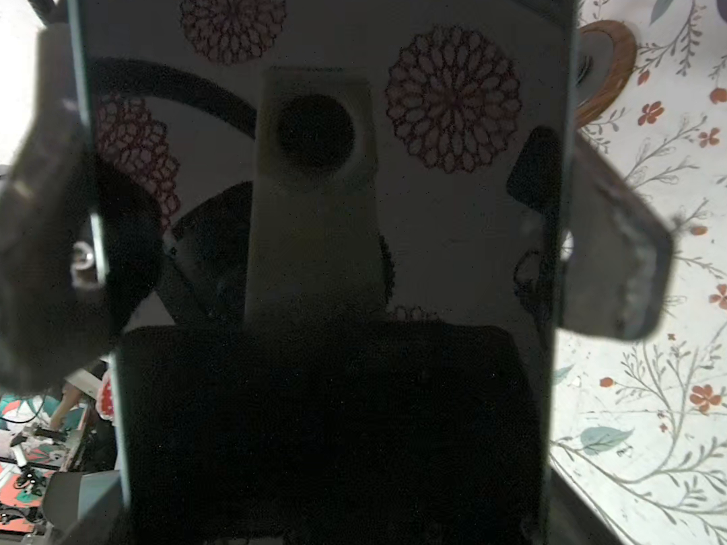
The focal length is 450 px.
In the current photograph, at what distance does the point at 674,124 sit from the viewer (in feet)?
0.967

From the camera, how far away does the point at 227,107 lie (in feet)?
0.214

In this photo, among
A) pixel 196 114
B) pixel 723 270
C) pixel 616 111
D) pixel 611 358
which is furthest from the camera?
pixel 616 111

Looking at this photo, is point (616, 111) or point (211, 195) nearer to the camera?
point (211, 195)

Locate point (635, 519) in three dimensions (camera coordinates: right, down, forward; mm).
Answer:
(140, 118, 256)

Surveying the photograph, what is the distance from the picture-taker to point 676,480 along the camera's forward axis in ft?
0.804

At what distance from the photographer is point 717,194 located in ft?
0.863

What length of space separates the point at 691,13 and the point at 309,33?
361 millimetres

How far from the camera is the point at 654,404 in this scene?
0.860 feet

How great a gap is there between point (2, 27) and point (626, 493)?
2.604ft

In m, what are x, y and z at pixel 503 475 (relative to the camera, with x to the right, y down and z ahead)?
(0.023, 0.031, 0.080)

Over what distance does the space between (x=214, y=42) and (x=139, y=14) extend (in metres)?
0.011

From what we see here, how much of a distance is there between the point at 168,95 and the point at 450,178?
4.4 cm

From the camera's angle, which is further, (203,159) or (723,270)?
(723,270)

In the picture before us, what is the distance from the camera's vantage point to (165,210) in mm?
68

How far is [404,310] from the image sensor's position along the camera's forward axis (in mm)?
74

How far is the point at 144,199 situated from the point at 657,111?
34.7cm

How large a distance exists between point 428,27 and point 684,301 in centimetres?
26.5

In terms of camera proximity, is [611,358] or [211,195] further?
[611,358]

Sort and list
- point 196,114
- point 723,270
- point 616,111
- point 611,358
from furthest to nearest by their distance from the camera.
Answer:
point 616,111 > point 611,358 > point 723,270 > point 196,114

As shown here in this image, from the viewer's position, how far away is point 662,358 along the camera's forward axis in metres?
0.265

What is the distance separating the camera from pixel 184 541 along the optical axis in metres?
0.078

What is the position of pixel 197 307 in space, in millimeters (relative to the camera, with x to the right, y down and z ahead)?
(-26, 5, 71)
